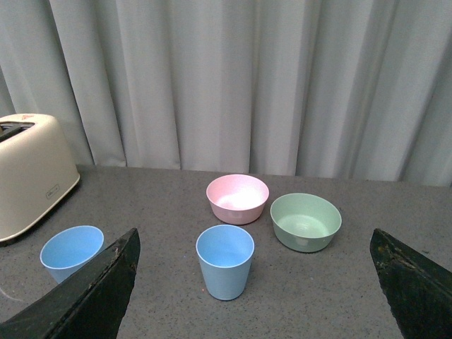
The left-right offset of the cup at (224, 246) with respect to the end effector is 1 cm to the left.
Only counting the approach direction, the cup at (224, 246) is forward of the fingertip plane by 23 cm.
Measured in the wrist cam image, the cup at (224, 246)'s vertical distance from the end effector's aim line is 23 cm down.
